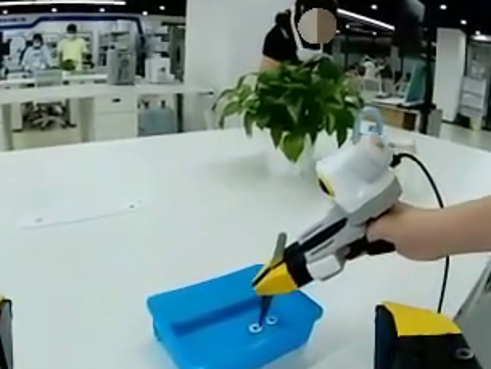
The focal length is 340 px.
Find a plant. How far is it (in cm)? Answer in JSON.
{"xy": [298, 102], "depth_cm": 77.6}
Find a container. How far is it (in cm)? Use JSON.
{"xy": [202, 319], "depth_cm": 38.0}
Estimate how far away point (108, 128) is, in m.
2.807
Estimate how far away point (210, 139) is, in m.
1.285
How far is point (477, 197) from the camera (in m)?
0.724
